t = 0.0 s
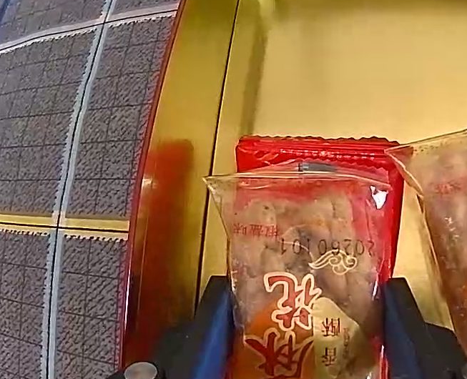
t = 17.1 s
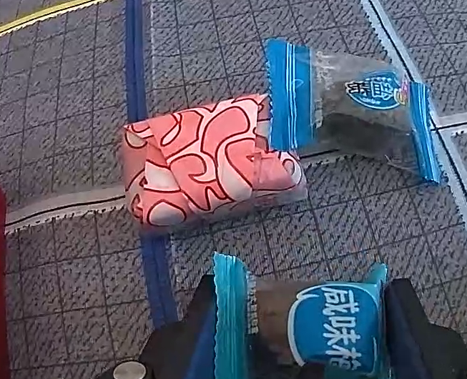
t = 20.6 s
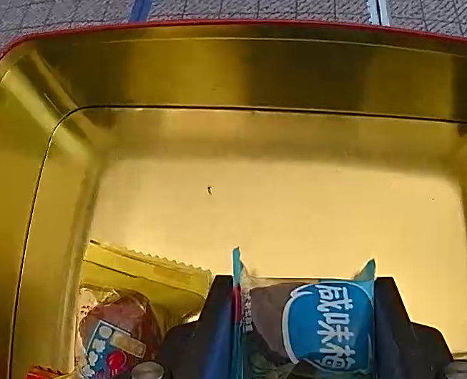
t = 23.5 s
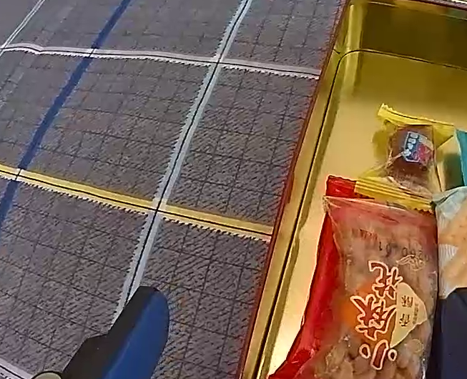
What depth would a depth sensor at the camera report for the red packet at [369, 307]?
Approximately 150 mm

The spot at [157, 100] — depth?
Approximately 270 mm

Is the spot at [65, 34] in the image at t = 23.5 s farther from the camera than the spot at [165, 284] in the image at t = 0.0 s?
Yes

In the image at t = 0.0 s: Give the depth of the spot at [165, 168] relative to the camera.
Approximately 129 mm

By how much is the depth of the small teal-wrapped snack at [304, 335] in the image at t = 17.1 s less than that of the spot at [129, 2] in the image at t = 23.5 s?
239 mm

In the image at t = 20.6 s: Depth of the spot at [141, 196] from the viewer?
Approximately 152 mm

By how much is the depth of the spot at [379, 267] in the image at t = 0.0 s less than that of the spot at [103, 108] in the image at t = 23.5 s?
162 mm

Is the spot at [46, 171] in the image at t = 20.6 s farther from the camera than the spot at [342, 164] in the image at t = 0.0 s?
Yes

